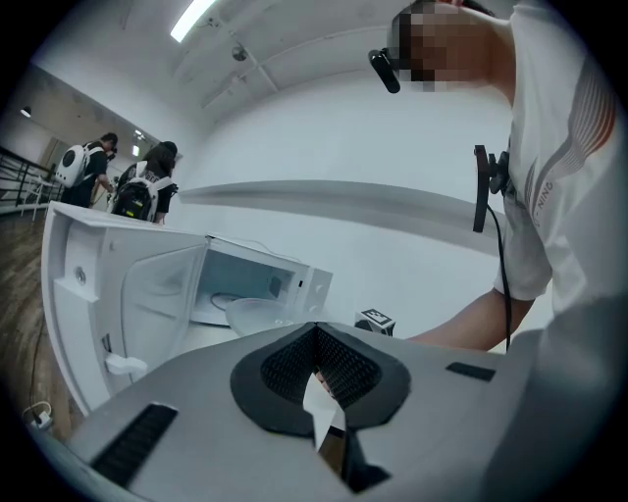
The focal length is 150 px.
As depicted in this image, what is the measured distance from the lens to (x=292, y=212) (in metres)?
1.024

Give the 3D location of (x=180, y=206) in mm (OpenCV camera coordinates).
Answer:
(-2557, -842, 2163)

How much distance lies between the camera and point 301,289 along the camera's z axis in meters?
0.511

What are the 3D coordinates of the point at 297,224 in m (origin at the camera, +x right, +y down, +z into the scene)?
(-0.119, -0.182, 0.988)

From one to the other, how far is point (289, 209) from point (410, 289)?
910 mm

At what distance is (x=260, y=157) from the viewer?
1.084 m

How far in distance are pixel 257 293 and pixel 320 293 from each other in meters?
0.297

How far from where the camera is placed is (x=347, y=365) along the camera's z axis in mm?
72

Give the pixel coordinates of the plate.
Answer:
[261, 316]

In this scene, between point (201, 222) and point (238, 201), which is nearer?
point (238, 201)

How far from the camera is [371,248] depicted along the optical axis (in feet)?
2.523

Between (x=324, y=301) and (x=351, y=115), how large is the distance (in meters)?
1.238

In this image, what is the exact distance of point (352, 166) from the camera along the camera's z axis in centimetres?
73.0

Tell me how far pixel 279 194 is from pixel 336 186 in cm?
51.6

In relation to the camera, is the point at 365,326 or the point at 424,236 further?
the point at 424,236

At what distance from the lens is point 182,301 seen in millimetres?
235

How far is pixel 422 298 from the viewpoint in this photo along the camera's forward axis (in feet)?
2.030

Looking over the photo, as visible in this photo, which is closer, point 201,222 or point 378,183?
point 378,183
